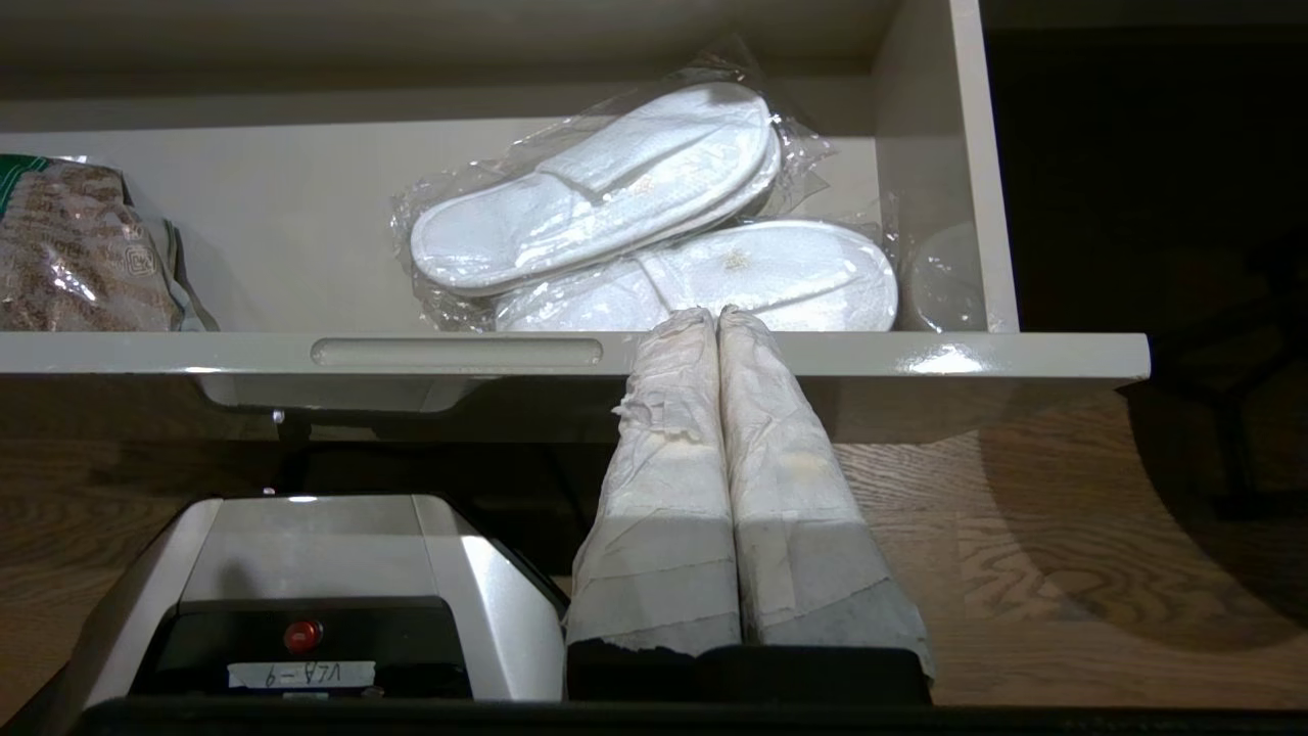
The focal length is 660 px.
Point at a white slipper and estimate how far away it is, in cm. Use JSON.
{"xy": [628, 190], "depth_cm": 45.8}
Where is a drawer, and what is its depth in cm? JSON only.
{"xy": [270, 113], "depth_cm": 53.7}
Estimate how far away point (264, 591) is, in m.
0.590
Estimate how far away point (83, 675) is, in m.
0.576
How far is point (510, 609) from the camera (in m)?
0.580
